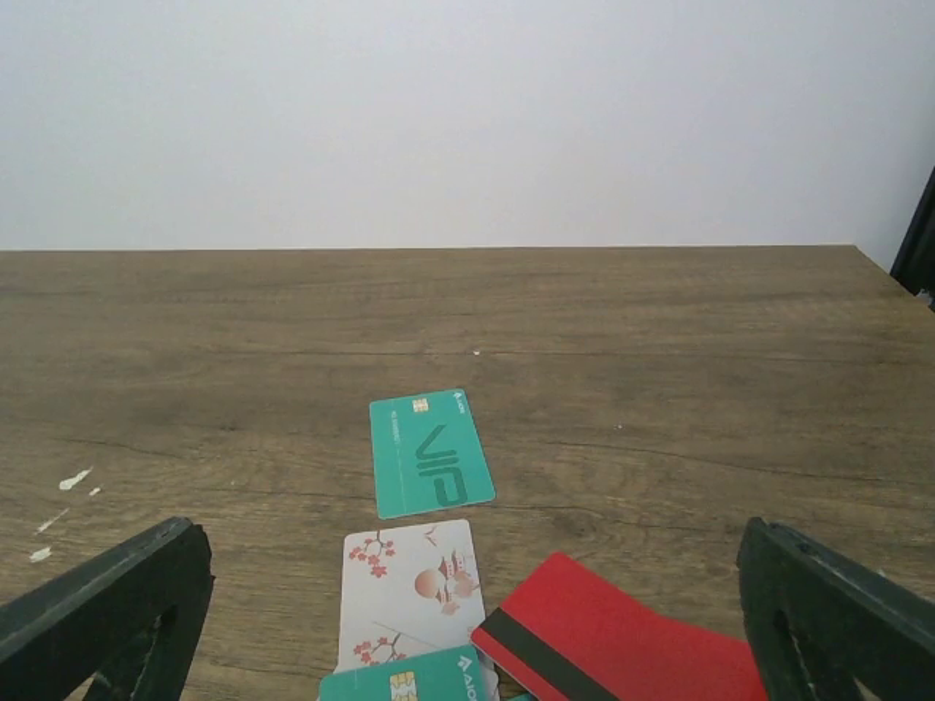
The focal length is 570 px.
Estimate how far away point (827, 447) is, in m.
0.277
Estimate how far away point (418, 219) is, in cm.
49.5
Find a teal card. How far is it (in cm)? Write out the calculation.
Pixel: (430, 466)
Endpoints: (374, 461), (479, 444)
Size in the image = √((479 − 374)² + (461 − 444)²) = 106 px
Physical size ≈ 5.4 cm
Depth = focal length × physical size / size in the image = 570 × 5.4 / 106 = 29.0 cm
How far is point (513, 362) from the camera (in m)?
0.350
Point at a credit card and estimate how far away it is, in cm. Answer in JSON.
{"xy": [570, 636], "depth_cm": 20.2}
